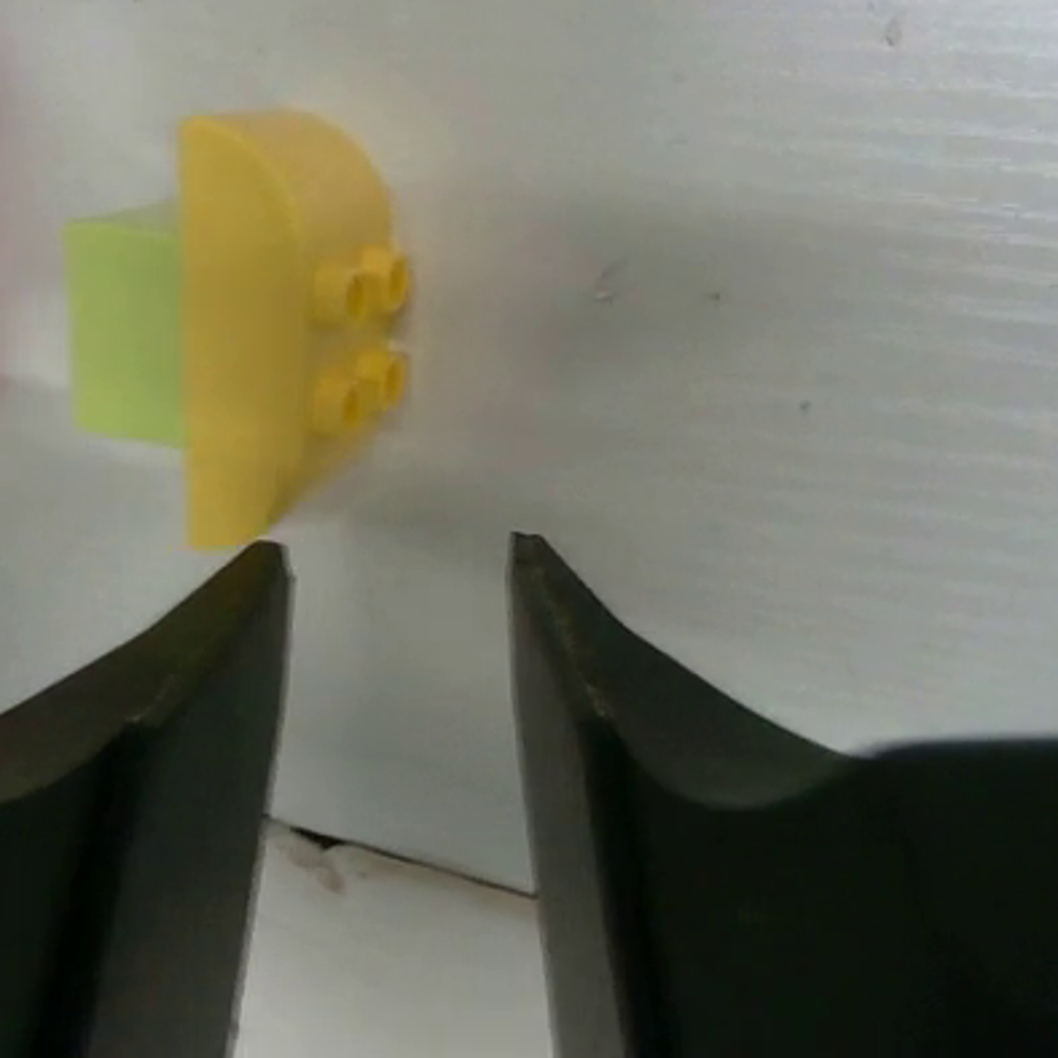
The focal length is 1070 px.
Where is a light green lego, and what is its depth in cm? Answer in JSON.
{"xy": [122, 328], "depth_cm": 15.3}
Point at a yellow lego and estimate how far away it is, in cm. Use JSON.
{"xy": [275, 323], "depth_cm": 14.2}
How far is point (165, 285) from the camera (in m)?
0.15
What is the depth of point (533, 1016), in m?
0.20
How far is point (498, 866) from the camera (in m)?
0.20
